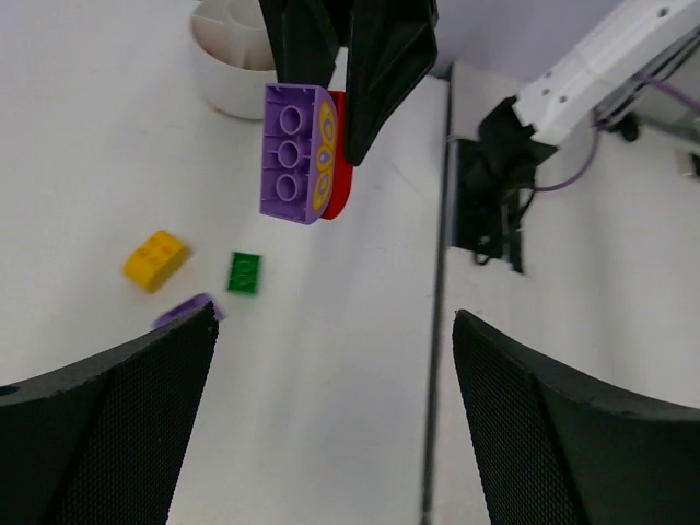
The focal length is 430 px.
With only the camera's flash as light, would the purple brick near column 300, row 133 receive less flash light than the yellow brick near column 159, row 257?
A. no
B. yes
A. no
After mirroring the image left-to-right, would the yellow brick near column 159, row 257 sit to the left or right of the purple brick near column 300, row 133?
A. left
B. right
B. right
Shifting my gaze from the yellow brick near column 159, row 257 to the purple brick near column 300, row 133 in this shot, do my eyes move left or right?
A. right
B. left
A. right
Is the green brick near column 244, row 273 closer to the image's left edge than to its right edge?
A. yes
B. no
A. yes
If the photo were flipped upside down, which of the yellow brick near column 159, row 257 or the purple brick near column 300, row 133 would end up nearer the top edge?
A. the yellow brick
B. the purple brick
A. the yellow brick
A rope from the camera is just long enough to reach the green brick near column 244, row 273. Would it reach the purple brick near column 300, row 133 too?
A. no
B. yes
B. yes
